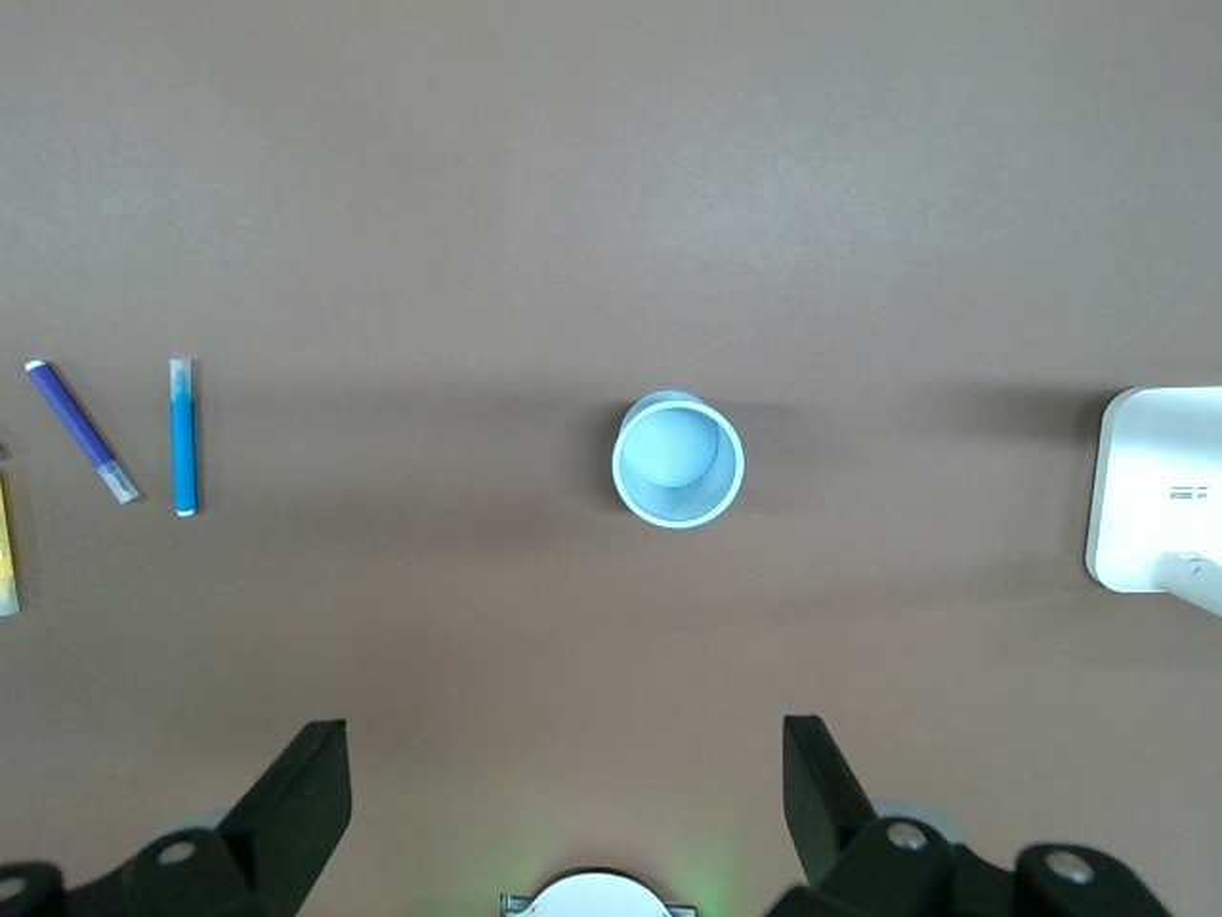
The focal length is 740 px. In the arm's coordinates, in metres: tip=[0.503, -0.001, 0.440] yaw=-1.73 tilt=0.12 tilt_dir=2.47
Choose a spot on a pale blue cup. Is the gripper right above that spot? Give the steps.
Pale blue cup: pixel (676, 459)
Going straight down, the gripper lands at: (624, 433)
Error right in the picture ~ 0.039 m
Error up in the picture ~ -0.034 m
Picture right, in the arm's axes = (cos(yaw), sin(yaw)) = (cos(-1.73), sin(-1.73)) = (-0.159, -0.987)
Picture up, in the arm's axes = (-sin(yaw), cos(yaw)) = (0.987, -0.159)
Move = error right * picture right + error up * picture up = 0.039 * (-0.159, -0.987) + (-0.034) * (0.987, -0.159) = (-0.040, -0.033) m
Target = tip + move = (0.503, -0.001) + (-0.040, -0.033) = (0.463, -0.034) m
Distance to move = sqrt((-0.040)**2 + (-0.033)**2) = 0.052 m
Lined up (within 0.02 m)? 0.052 >= 0.02, so no
